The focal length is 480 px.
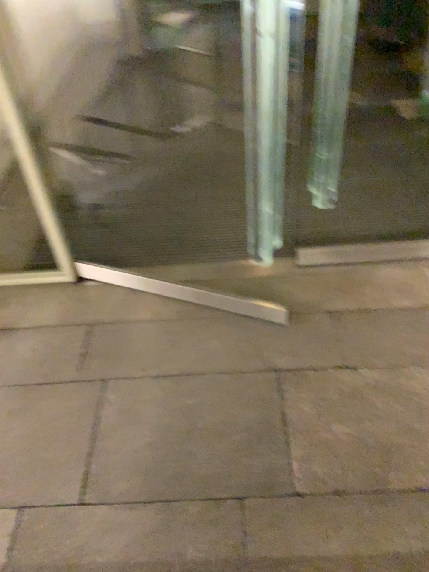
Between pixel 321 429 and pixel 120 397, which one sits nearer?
pixel 321 429

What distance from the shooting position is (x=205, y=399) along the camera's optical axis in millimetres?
2031

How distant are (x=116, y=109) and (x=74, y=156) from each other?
39.1 inches

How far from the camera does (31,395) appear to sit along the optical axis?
210 centimetres

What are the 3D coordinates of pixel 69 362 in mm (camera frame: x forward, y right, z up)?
(2236, -675, -384)

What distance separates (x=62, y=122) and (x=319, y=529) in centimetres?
413

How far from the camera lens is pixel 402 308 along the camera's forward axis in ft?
7.76

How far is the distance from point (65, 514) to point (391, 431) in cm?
125

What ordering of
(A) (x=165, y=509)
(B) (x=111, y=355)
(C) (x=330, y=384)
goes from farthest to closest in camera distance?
(B) (x=111, y=355)
(C) (x=330, y=384)
(A) (x=165, y=509)

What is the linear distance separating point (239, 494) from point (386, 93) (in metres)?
3.95

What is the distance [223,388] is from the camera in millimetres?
2070

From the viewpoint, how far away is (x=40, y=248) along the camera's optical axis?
2.97 metres

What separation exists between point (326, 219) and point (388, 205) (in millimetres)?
431

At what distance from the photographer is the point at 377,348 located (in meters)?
2.18

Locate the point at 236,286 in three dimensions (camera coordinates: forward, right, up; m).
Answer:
(2.56, 0.12, -0.03)

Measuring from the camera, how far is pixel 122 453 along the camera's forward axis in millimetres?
1859

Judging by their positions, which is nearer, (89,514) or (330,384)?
(89,514)

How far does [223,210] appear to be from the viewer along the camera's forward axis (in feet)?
10.4

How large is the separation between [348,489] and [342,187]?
2118mm

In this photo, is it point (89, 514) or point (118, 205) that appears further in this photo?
point (118, 205)

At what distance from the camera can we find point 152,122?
14.2ft

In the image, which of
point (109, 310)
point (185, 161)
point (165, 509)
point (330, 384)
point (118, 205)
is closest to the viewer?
point (165, 509)

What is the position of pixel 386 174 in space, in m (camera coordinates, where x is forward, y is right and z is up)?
(3.37, 1.22, 0.74)
